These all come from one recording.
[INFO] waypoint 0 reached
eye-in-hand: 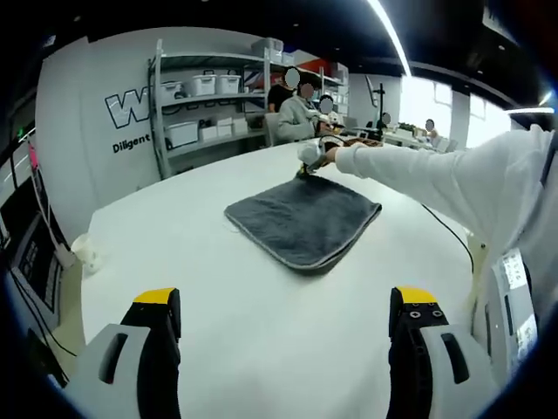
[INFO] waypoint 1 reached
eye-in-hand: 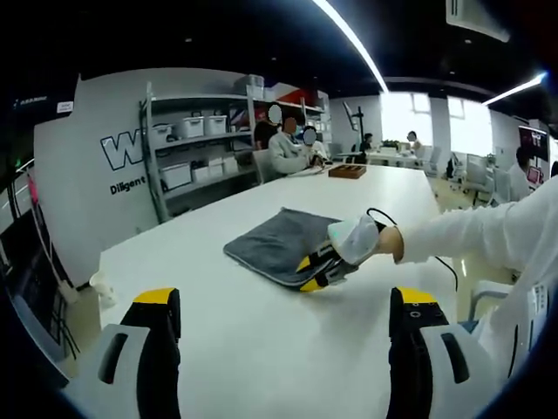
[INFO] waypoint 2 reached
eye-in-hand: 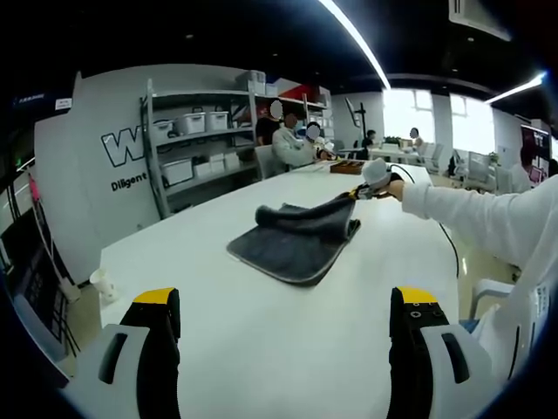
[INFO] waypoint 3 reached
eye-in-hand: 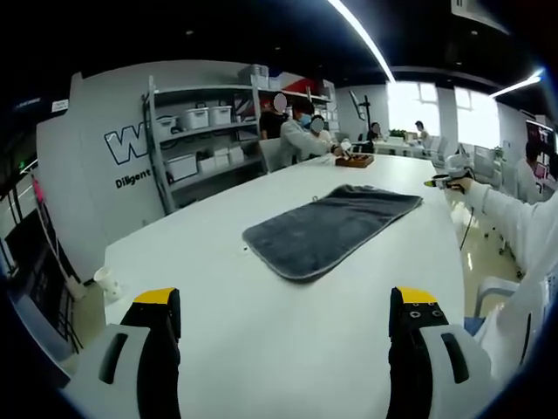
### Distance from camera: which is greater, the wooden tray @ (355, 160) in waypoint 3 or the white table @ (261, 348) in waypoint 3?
wooden tray

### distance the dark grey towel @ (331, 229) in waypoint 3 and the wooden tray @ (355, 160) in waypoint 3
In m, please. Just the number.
1.00

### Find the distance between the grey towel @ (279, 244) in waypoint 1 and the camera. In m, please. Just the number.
0.55

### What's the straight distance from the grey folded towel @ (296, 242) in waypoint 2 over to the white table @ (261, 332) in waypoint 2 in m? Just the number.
0.30

